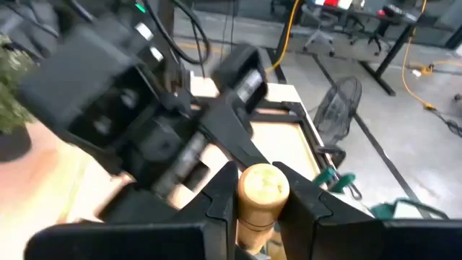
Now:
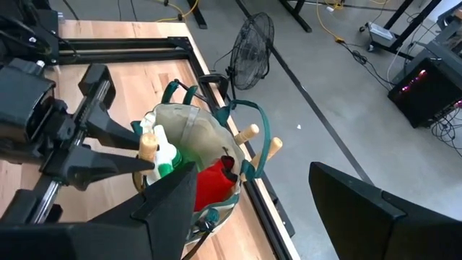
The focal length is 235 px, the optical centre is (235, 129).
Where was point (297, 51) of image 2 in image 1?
[379, 115]
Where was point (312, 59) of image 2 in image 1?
[396, 125]
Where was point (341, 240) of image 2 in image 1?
on the gripper
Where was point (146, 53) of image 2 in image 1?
[262, 114]
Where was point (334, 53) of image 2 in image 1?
[423, 120]
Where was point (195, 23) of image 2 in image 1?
[275, 78]
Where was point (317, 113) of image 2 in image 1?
[404, 187]
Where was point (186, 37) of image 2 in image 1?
[299, 103]
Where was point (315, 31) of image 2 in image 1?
[400, 95]
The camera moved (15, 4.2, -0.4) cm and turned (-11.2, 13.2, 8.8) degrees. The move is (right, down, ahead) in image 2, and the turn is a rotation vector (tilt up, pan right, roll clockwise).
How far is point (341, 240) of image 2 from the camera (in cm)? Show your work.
Match in image 1: it moves with the camera, so can't triangulate
Estimated depth ≈ 8.1 cm
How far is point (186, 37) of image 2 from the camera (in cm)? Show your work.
Match in image 1: (299, 103)
Lens distortion: small
Corrected for the turn = (299, 103) rotated by (11.2, -13.2, -8.8) degrees = (237, 51)
Shift in x = 237 - 186 = 51 px
Pixels from centre = 237 - 235 = 2 px
Depth = (focal length * move right - pixels from centre * move ahead) / shift = (235 * 15 - 2 * (-0.4)) / 51 = (3525 - (-0.8)) / 51 = 3525.8 / 51 = 69.1 cm
